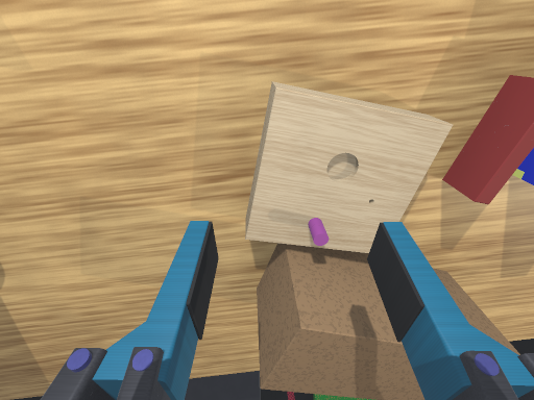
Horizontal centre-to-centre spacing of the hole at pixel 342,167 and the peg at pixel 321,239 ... 5.0 centimetres
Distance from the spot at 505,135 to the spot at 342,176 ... 11.5 centimetres
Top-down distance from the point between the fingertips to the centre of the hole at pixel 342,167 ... 4.8 centimetres
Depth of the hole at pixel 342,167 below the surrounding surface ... 0.5 centimetres
